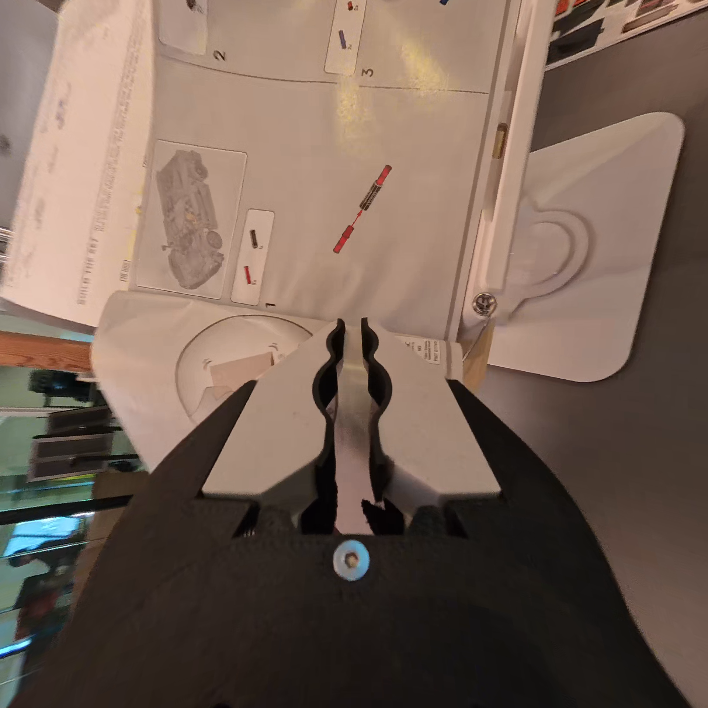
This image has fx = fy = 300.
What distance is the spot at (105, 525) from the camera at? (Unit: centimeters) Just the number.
243.6
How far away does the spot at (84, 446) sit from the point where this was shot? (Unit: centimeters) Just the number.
155.6
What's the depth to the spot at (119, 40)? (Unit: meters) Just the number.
0.194
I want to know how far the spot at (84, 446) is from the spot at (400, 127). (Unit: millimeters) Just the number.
2095
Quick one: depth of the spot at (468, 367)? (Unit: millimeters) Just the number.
161
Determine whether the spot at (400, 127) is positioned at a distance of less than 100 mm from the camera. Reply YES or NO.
NO.
